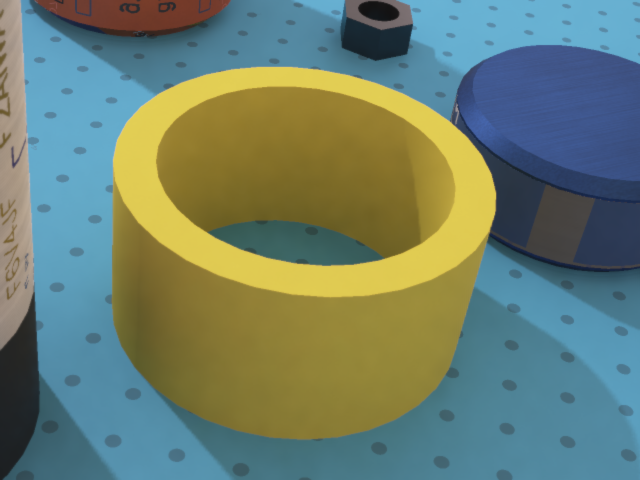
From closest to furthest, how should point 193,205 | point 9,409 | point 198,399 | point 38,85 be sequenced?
point 9,409
point 198,399
point 193,205
point 38,85

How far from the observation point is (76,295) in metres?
0.301

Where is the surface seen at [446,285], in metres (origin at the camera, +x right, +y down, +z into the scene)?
(0.030, 0.011, 0.258)

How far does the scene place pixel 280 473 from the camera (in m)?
0.263

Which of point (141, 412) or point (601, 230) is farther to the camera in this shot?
point (601, 230)

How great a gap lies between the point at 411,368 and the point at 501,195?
81mm

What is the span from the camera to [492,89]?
346 mm

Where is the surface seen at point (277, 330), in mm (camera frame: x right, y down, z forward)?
(-10, 20, 248)

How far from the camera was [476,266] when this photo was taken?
0.272 meters

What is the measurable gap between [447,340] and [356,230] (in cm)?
6.5

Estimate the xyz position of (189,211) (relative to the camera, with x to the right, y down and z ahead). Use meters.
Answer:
(-0.038, -0.008, 0.317)

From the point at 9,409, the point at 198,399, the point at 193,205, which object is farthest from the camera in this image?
the point at 193,205

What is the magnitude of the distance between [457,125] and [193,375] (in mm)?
126

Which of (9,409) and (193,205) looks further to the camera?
(193,205)

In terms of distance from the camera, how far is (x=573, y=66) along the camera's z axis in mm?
364

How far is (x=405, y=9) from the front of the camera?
1.400 feet

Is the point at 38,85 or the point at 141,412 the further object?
the point at 38,85

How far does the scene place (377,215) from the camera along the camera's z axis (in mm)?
325

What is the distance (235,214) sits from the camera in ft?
1.088

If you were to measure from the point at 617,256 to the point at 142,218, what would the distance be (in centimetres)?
15.0

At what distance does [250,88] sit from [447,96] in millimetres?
123

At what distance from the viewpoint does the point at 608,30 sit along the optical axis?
0.465 meters

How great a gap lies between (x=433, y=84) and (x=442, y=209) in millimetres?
130
